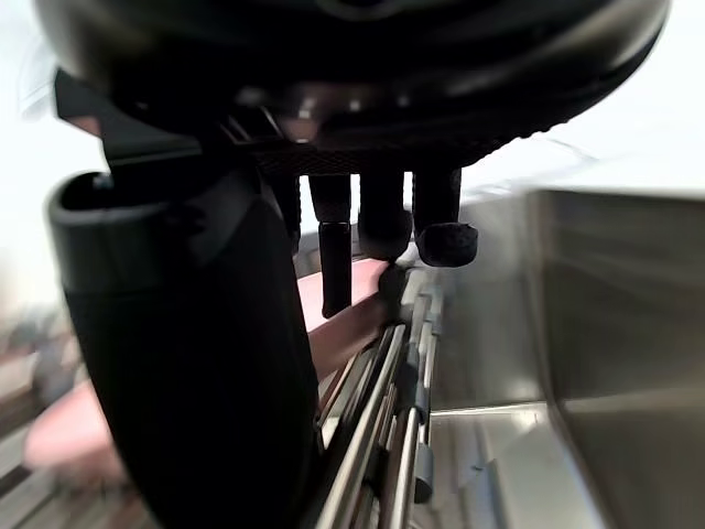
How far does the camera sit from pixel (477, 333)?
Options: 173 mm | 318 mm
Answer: 318 mm
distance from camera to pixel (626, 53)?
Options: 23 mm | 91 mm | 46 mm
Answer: 46 mm
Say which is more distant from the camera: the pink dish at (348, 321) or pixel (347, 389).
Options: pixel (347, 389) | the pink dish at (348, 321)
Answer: the pink dish at (348, 321)
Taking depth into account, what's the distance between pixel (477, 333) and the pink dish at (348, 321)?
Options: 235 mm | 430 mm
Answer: 235 mm
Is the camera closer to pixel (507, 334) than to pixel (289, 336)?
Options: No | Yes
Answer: No
